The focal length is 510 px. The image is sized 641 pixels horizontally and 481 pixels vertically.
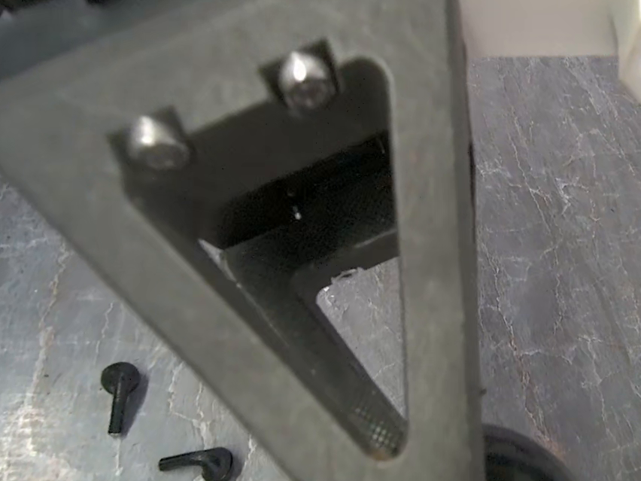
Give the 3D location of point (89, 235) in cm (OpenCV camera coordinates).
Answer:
(-2.8, 0.0, 7.6)

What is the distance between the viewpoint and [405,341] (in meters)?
0.067

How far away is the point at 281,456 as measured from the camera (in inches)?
2.78

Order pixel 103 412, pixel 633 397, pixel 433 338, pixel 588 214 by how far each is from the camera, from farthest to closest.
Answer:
1. pixel 588 214
2. pixel 633 397
3. pixel 103 412
4. pixel 433 338

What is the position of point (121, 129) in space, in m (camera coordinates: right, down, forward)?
(-0.024, -0.013, 0.077)

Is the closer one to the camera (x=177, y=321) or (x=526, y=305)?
(x=177, y=321)

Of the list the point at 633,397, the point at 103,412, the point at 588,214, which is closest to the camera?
the point at 103,412

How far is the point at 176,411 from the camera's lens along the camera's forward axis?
286 mm

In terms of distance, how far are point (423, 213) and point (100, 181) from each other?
0.136 ft

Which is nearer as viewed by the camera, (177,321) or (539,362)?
(177,321)

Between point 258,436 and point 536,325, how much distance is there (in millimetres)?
304

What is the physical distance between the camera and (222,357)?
7.3cm

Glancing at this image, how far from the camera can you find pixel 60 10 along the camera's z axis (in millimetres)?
84

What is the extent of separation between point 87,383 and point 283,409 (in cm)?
24.8

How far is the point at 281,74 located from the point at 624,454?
329 millimetres

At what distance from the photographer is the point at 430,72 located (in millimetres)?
68

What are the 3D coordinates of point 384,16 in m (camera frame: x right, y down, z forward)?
(0.009, -0.028, 0.070)

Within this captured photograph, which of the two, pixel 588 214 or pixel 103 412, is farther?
pixel 588 214

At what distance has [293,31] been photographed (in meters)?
0.072

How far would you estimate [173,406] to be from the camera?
287 mm

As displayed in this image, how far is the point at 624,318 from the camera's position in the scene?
33.9 cm

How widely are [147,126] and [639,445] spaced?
0.346 m
